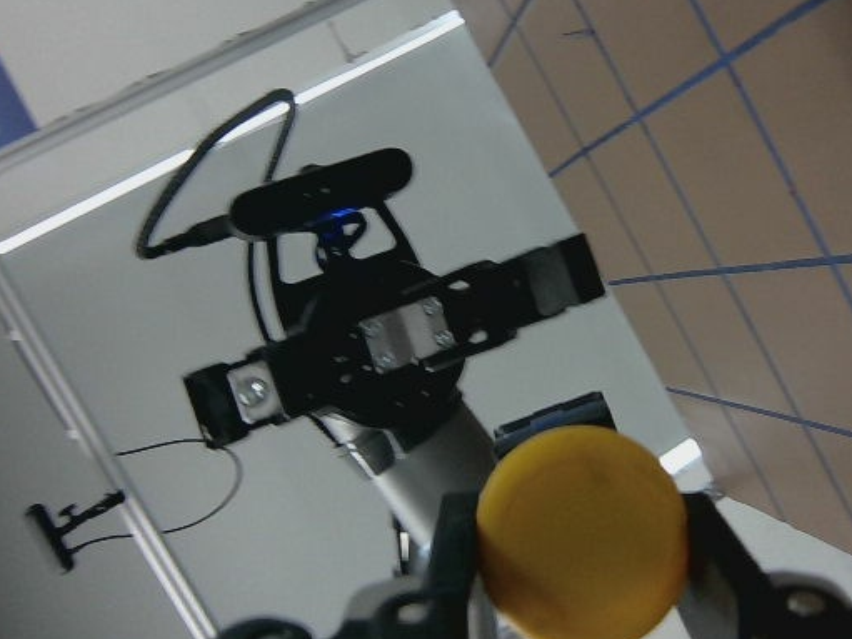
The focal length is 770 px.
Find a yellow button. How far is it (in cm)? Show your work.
Position in the image: (581, 518)
Edges: (479, 539), (686, 539)
Size in the image = 686 - 479 = 207 px
Physical size ≈ 3.7 cm
Depth = focal length * physical size / size in the image = 770 * 3.7 / 207 = 13.8 cm
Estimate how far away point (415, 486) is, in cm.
42.9
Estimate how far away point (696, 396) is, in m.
1.431
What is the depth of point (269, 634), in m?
0.104
